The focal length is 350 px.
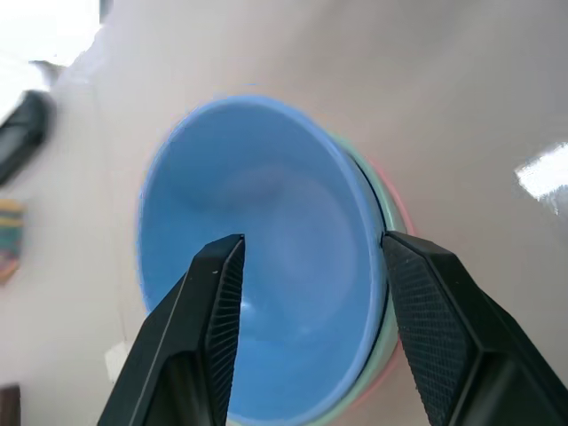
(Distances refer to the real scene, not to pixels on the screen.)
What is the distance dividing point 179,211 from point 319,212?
2.94 inches

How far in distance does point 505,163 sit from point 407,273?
13.2cm

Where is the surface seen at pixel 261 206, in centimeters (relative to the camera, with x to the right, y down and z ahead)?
(-1.2, -0.5, 19.8)

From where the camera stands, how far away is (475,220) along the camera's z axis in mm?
178

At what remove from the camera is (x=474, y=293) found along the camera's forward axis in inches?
2.60

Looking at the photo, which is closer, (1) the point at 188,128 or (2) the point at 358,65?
(1) the point at 188,128

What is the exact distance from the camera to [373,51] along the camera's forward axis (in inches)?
9.45

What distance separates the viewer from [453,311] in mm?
64

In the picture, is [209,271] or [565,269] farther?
[565,269]

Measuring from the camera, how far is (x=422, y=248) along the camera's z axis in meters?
0.081

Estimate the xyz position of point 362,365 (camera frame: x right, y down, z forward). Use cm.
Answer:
(2.6, 4.9, 11.3)

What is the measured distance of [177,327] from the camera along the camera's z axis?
0.062 m

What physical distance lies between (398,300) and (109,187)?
0.413 m

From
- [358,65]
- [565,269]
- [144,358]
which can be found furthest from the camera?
[358,65]

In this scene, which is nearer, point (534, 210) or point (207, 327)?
point (207, 327)

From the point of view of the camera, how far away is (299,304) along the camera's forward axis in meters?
0.189

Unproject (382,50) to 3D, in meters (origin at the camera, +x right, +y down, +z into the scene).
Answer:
(0.067, -0.113, 0.236)

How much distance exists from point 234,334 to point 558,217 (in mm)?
162

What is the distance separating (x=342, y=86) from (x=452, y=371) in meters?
0.221

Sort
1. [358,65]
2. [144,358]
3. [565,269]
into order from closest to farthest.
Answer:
1. [144,358]
2. [565,269]
3. [358,65]

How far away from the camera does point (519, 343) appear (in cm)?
5.9

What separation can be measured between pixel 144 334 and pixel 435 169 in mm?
178

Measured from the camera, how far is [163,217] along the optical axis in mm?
185
